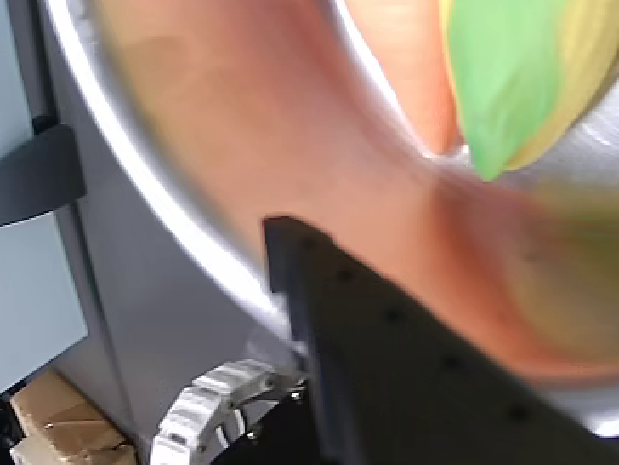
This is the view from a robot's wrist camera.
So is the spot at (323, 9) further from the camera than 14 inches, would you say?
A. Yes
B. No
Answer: B. No
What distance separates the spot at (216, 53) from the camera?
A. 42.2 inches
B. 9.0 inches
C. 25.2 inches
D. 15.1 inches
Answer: B. 9.0 inches
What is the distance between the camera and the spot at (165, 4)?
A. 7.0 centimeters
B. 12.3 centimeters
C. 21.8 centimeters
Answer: C. 21.8 centimeters
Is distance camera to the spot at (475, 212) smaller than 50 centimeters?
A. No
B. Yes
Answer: B. Yes
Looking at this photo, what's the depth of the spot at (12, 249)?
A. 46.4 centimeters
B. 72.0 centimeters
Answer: A. 46.4 centimeters
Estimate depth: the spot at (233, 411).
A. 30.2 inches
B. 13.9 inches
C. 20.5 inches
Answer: B. 13.9 inches
